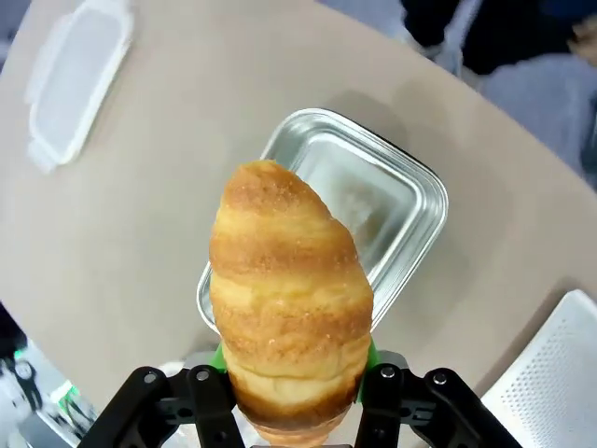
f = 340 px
Input: Okay, the golden croissant-shaped bread at pixel (x=291, y=293) versus the small steel container at pixel (x=380, y=191): which one's closer to the camera?
Output: The golden croissant-shaped bread.
Input: Set the gripper width for the golden croissant-shaped bread at pixel (x=291, y=293): how wide is it?
Output: 4.9 cm.
